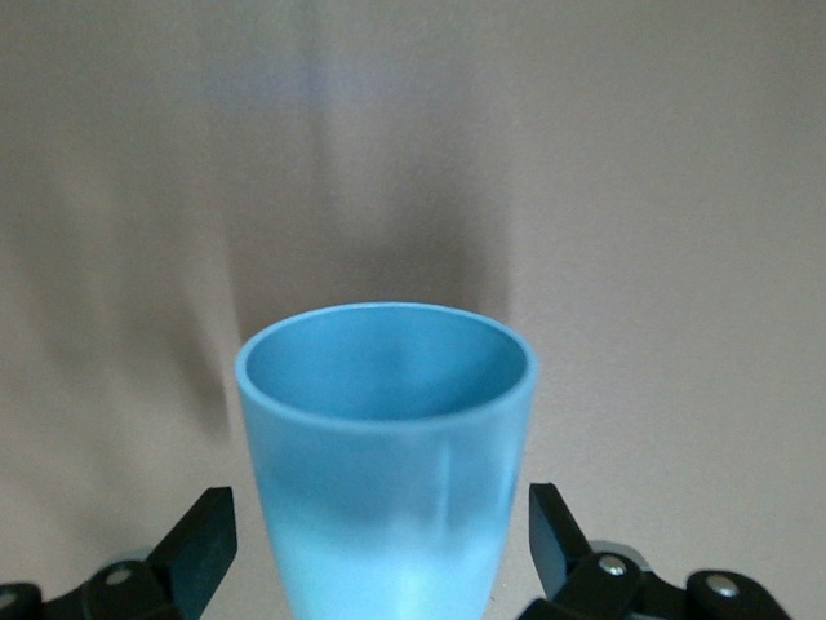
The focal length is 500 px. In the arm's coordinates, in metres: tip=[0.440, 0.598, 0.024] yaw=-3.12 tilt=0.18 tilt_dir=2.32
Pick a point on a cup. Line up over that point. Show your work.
Cup: at (387, 452)
Spot straight below the gripper: (383, 493)
Error right in the image ≈ -0.001 m
Error up in the image ≈ 0.042 m
Image right, in the arm's axes = (cos(yaw), sin(yaw)) = (cos(-3.12), sin(-3.12)) = (-1.000, -0.022)
Image up, in the arm's axes = (-sin(yaw), cos(yaw)) = (0.022, -1.000)
Move = error right × image right + error up × image up = -0.001 × (-1.000, -0.022) + 0.042 × (0.022, -1.000) = (0.002, -0.042) m
Goal = tip + move = (0.440, 0.598) + (0.002, -0.042) = (0.442, 0.556) m
Distance to move = √(0.002² + (-0.042)²) = 0.042 m
Lined up before the move (within 0.02 m)? 0.042 ≥ 0.02, so no
